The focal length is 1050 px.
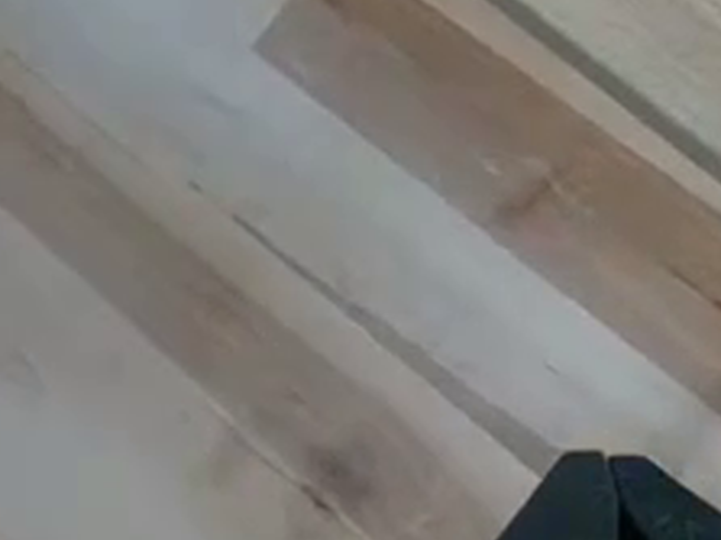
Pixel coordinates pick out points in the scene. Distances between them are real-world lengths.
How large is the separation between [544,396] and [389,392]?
45mm

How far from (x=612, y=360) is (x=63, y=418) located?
16.7 cm

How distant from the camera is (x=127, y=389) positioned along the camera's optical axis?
12.88 inches

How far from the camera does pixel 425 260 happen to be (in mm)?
306

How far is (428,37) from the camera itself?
31.9 centimetres

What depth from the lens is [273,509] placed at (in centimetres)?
30.6

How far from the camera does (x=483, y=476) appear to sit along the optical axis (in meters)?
0.289

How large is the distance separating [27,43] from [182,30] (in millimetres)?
54

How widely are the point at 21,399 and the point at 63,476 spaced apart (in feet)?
0.093

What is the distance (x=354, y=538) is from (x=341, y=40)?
0.149 m

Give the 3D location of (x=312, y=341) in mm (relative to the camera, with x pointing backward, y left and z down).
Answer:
(-312, 13, 21)

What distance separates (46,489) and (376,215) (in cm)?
13.0

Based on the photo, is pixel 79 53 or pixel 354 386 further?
pixel 79 53

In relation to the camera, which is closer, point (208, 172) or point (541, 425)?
point (541, 425)

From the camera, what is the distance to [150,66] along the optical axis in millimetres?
346

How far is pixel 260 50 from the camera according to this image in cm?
33.5

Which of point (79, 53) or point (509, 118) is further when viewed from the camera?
point (79, 53)

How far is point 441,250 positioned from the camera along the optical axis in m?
0.305

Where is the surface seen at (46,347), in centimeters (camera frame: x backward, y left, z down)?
(-33.8, 9.5, 2.4)

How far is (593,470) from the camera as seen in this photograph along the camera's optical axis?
9.8 centimetres

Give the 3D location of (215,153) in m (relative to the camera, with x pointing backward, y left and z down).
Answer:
(-0.333, 0.043, -0.035)
